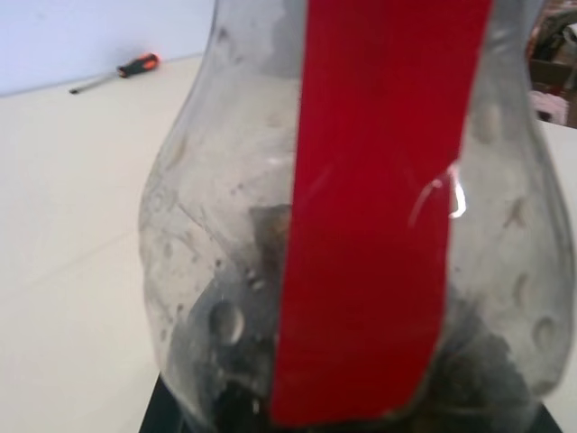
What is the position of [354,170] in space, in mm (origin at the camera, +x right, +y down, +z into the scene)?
(23, -16, 123)

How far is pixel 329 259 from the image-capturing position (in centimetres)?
10.9

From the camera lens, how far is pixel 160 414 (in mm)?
66

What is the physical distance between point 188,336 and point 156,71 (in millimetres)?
724

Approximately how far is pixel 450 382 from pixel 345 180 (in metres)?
0.072

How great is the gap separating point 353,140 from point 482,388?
3.37 inches

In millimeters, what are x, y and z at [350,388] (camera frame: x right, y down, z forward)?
(12, 33, 69)

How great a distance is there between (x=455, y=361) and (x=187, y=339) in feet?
0.175

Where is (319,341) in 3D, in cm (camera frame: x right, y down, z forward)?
(0.7, 2.9, 8.4)

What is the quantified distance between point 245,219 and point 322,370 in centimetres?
9.2

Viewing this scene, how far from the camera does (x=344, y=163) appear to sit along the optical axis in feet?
0.401

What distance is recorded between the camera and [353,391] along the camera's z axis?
0.223ft

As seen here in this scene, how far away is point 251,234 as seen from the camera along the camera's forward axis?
14.8cm

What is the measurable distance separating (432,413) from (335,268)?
5.2 centimetres

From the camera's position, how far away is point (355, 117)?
0.126m

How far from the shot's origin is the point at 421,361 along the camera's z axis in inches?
3.05

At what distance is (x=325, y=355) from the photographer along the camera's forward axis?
0.076 meters

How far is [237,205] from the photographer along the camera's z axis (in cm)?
16.4
